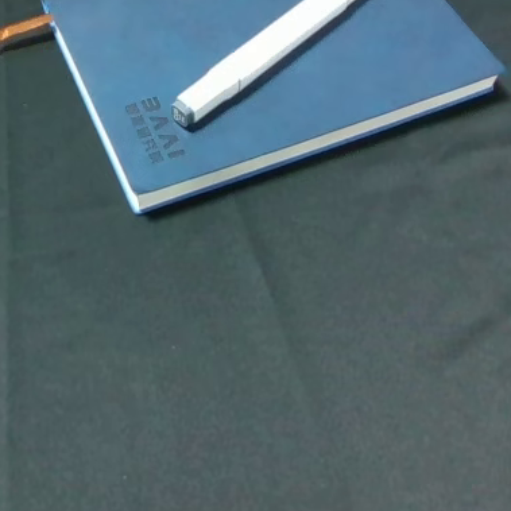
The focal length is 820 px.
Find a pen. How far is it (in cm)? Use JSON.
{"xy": [277, 45], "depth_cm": 42.3}
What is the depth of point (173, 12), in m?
0.45
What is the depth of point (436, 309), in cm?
37.1
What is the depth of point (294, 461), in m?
0.33
